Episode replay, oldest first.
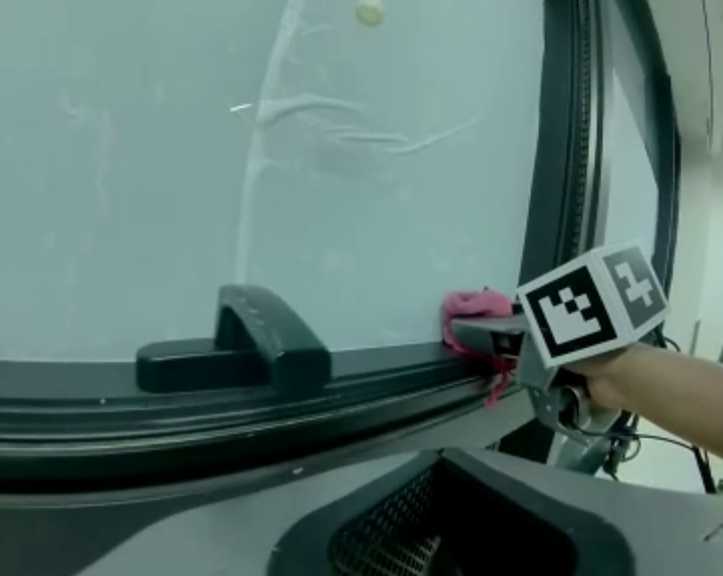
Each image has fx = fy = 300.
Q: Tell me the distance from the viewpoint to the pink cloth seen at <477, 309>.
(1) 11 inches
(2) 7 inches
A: 1
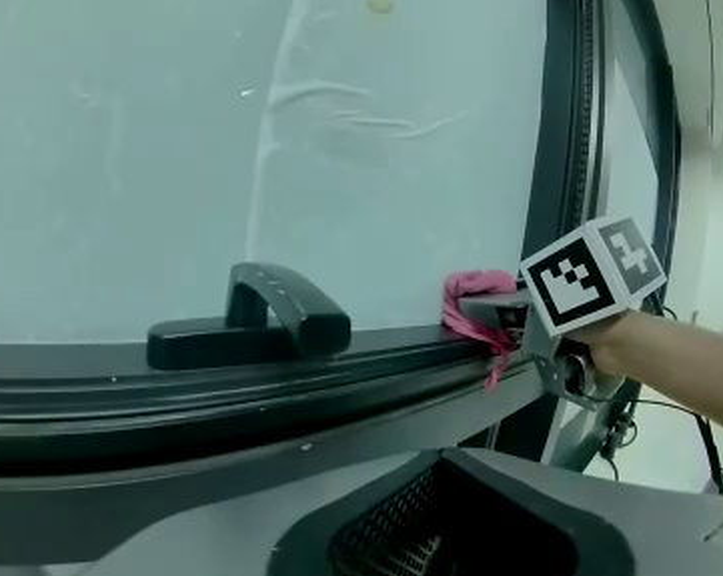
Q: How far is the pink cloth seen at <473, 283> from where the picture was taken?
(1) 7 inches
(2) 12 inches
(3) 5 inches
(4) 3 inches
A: 2
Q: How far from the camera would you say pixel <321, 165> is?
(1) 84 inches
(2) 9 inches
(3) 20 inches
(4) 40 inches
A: 2
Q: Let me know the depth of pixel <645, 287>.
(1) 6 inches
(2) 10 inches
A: 1
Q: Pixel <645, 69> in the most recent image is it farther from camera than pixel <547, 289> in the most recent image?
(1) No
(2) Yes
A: 2
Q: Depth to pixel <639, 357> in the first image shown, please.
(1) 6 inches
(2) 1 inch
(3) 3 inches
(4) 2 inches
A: 1
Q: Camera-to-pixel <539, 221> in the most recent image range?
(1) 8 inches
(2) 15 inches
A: 2
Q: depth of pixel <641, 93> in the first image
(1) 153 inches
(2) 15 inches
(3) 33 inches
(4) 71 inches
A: 3
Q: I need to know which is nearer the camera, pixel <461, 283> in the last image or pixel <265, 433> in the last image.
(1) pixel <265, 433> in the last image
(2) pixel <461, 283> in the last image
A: 1
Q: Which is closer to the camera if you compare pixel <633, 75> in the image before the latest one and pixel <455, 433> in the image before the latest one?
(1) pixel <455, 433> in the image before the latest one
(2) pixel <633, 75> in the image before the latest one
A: 1
